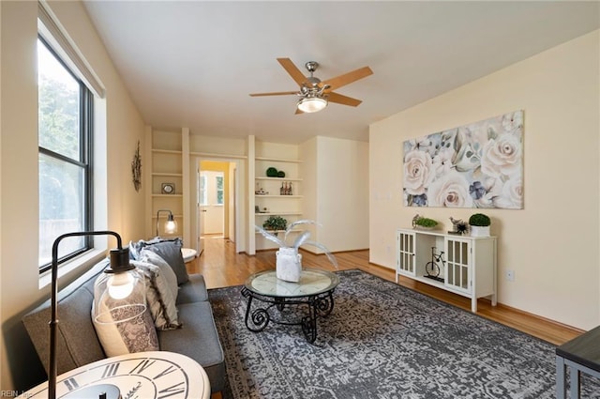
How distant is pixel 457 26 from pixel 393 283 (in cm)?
290

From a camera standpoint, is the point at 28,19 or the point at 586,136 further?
the point at 586,136

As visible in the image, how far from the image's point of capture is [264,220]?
600 cm

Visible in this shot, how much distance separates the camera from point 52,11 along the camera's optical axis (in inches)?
54.2

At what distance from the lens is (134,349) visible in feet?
3.62

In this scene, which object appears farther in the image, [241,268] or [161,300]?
[241,268]

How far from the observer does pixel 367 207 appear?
230 inches

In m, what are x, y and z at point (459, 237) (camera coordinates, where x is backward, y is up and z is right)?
(-2.79, -0.41, 1.75)

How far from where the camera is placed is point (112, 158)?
240 centimetres

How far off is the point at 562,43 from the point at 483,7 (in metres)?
1.14

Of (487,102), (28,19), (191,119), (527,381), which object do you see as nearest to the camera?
(28,19)

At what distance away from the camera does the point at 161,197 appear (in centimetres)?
518

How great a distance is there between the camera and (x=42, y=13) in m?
1.33

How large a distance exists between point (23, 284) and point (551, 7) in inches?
141

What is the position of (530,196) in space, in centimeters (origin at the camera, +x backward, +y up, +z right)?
(-252, 3, 228)

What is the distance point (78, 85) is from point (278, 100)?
211 cm

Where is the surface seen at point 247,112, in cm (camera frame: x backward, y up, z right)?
(-390, 134, -80)

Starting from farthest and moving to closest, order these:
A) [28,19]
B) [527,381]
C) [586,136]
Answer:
[586,136] > [527,381] > [28,19]

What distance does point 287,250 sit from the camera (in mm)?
2398

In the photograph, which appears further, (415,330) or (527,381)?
(415,330)

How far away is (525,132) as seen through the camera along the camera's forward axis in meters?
2.55

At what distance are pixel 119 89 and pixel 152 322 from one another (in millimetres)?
2639

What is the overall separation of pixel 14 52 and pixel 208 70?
70.8 inches
